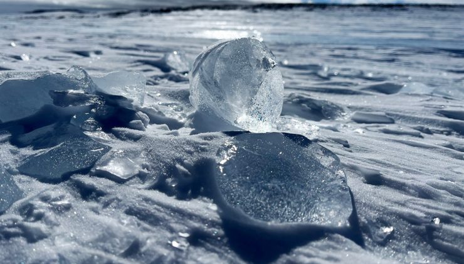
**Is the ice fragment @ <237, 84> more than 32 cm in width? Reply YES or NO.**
NO

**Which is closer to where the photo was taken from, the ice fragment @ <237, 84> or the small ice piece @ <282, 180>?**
the small ice piece

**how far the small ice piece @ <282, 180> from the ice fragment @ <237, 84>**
19.7 cm

